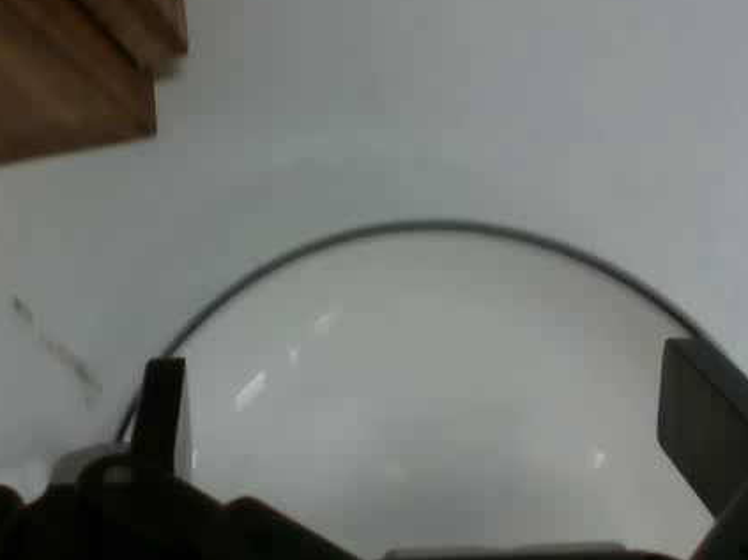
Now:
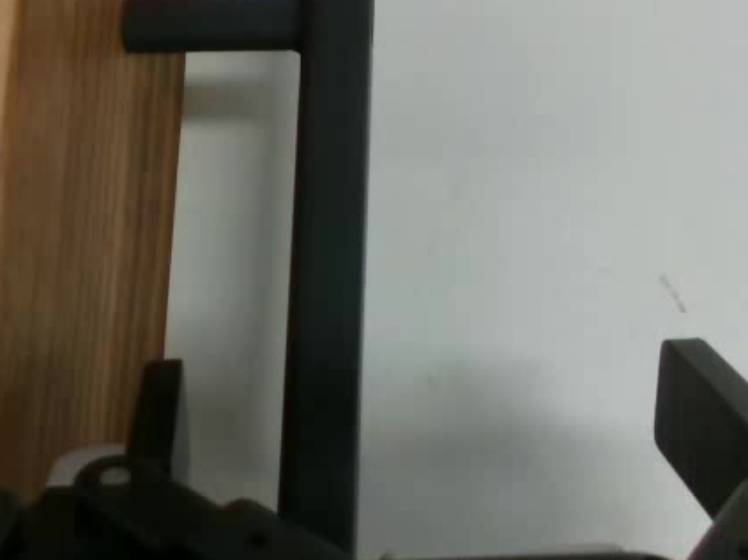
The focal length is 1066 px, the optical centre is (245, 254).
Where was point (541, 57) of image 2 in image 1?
out of view
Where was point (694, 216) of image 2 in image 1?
out of view
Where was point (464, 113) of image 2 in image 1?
out of view
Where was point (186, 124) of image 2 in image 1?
out of view
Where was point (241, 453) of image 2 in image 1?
out of view
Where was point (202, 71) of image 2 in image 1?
out of view
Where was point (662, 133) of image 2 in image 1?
out of view
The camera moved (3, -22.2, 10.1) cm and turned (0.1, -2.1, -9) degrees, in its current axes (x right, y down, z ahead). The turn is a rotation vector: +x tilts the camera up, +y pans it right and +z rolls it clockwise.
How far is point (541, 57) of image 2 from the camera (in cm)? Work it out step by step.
Same point in image 1: out of view, so can't triangulate
Estimated depth: about 27.3 cm
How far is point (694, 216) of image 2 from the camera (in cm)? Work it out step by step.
Same point in image 1: out of view, so can't triangulate
Estimated depth: about 25.5 cm
